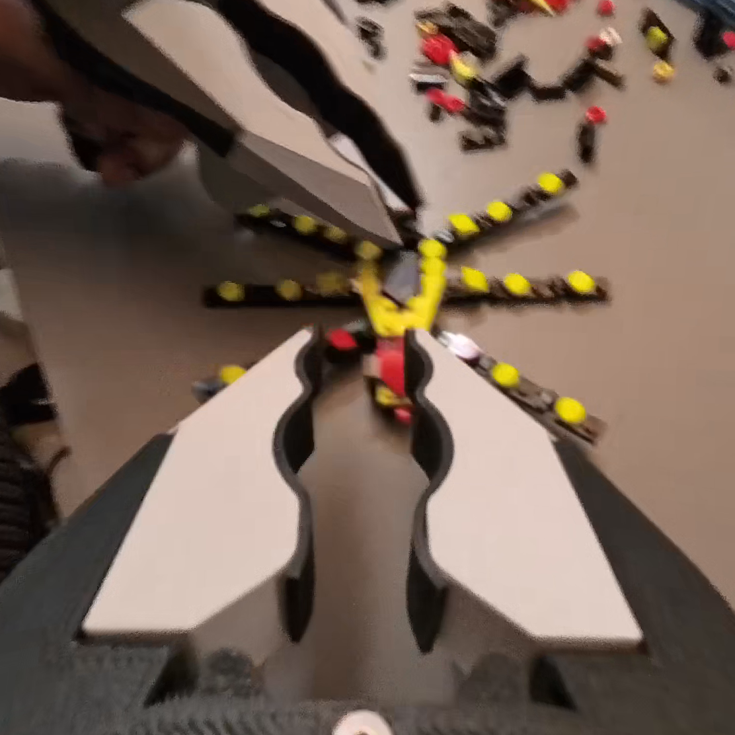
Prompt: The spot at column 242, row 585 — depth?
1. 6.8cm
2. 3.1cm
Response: 1

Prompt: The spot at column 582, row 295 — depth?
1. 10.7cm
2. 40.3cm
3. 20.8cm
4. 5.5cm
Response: 3

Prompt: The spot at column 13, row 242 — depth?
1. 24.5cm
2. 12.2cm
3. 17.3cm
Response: 1

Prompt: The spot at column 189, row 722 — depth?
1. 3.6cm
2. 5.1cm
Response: 2

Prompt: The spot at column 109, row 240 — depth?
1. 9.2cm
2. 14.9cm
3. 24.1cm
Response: 3

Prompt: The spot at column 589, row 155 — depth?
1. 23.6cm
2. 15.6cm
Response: 1

